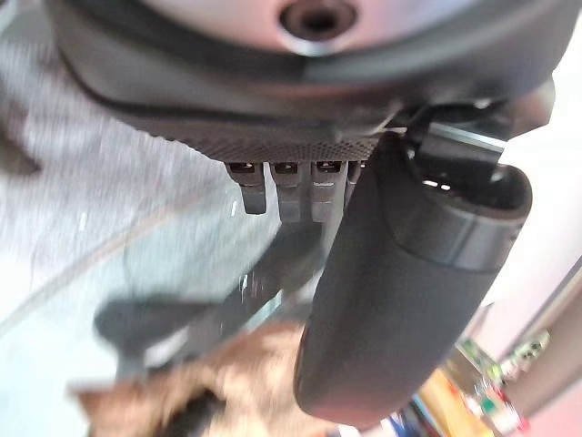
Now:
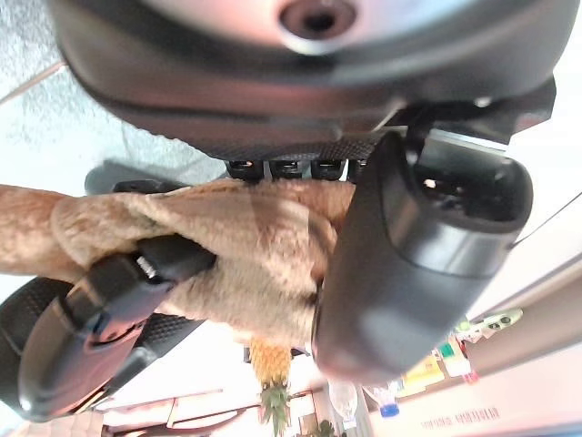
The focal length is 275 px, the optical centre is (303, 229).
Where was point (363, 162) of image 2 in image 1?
on the gripper
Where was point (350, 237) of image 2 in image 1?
on the gripper
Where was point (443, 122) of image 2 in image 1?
on the gripper
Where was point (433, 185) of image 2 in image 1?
on the gripper
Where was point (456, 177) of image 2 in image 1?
on the gripper
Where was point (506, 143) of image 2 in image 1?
on the gripper
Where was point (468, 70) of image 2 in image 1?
on the gripper
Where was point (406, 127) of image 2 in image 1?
on the gripper
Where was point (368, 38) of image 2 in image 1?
on the gripper
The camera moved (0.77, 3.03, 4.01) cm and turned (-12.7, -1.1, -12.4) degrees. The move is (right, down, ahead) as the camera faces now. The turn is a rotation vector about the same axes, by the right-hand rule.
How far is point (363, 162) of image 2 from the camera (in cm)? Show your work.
Same point in image 1: it moves with the camera, so can't triangulate
Estimated depth ≈ 9.9 cm
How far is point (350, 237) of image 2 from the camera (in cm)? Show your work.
Same point in image 1: it moves with the camera, so can't triangulate
Estimated depth ≈ 6.6 cm
